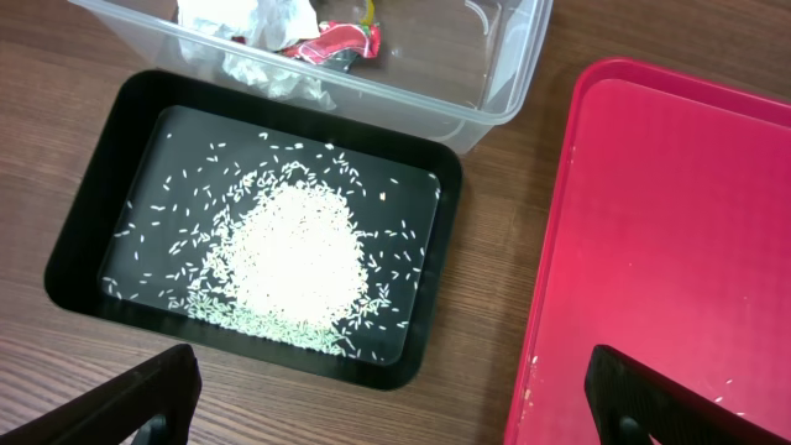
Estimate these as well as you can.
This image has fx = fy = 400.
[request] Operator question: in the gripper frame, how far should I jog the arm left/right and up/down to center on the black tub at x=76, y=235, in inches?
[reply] Left 9.5 inches / down 2.6 inches.
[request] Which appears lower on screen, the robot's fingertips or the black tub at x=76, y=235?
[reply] The robot's fingertips.
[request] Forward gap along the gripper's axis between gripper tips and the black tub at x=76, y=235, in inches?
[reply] ~7.6 inches.
